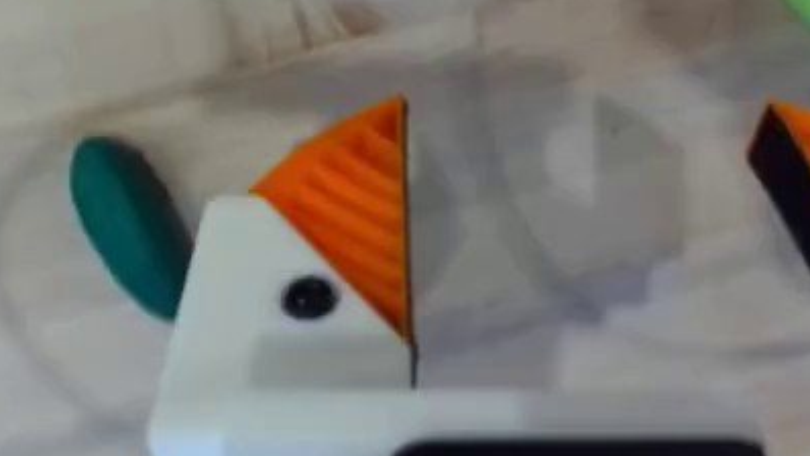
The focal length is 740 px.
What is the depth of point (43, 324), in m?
0.333
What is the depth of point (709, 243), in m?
0.359
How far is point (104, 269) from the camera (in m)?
0.338
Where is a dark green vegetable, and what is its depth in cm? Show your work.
Position in the image: (131, 224)
Edge pixels: (94, 247), (174, 203)
Span in pixels = √((174 - 94)² + (247 - 203)²) = 91 px
Real span ≈ 3.8 cm
Distance = focal length · real span / span in pixels = 740 · 3.8 / 91 = 30.9 cm
